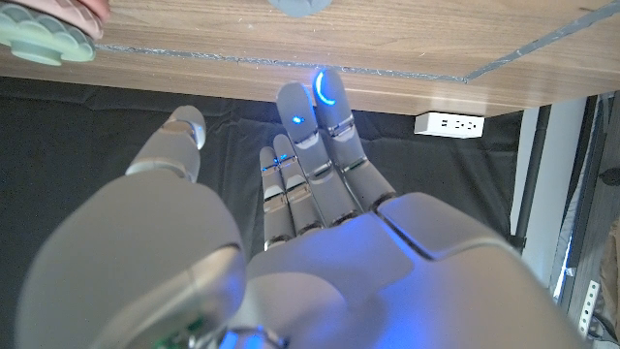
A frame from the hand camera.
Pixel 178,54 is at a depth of 341mm.
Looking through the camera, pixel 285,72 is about 373mm away.
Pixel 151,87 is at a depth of 565mm.
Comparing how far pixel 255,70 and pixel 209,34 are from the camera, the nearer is pixel 209,34.
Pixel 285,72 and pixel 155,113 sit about 446mm from each other.
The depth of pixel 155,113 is 602mm.
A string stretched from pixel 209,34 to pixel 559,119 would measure 1941mm.
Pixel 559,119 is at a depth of 1298mm.
